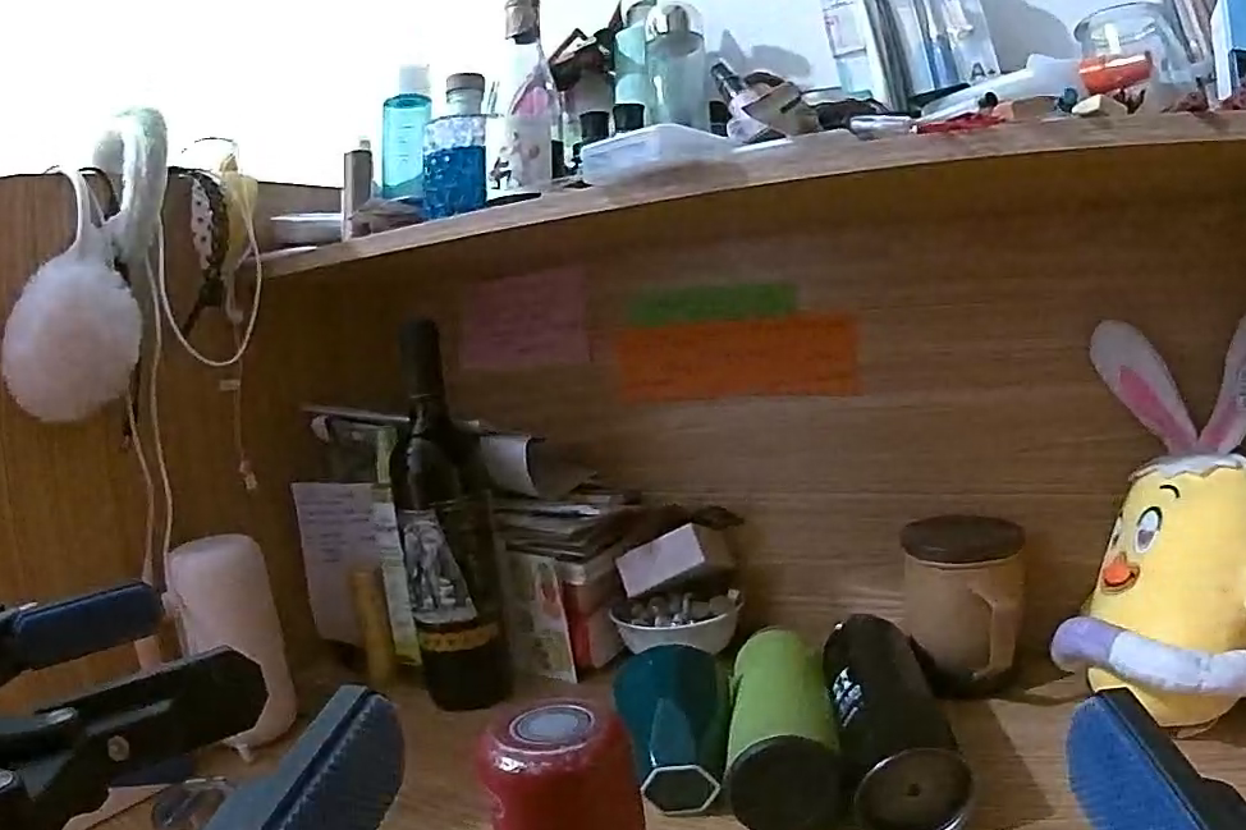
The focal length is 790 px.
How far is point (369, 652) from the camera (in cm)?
62.0
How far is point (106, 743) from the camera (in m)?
0.109
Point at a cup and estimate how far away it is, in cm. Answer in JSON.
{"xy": [963, 564], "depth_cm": 51.5}
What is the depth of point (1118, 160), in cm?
35.5
